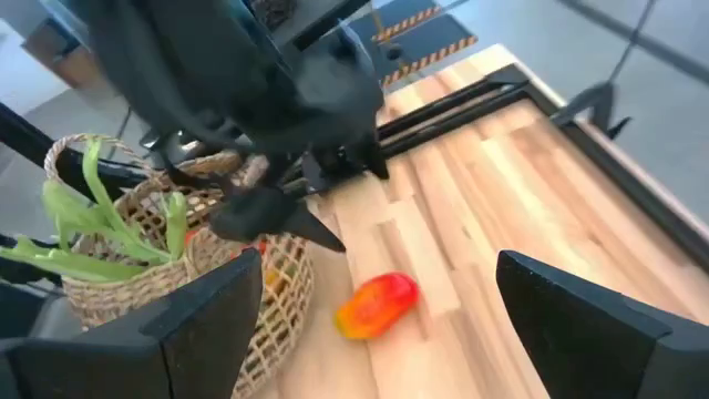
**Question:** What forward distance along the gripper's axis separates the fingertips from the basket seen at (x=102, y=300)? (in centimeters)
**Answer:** Roughly 23.2 cm ahead of the tips.

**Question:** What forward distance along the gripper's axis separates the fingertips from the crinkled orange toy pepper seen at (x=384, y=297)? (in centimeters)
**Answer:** Roughly 29.1 cm ahead of the tips.

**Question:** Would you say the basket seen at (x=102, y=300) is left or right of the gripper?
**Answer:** left

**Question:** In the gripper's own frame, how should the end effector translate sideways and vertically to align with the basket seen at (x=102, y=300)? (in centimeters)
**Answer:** You'd move 28.5 cm left and 18.3 cm down.

